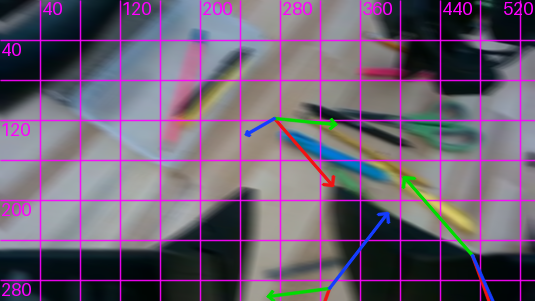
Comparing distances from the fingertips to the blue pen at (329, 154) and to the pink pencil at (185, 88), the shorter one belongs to the blue pen.
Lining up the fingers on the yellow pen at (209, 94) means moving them 3.4 in left and 0.3 in up.
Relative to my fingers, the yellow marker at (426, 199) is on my right.
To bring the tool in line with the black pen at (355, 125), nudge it right.
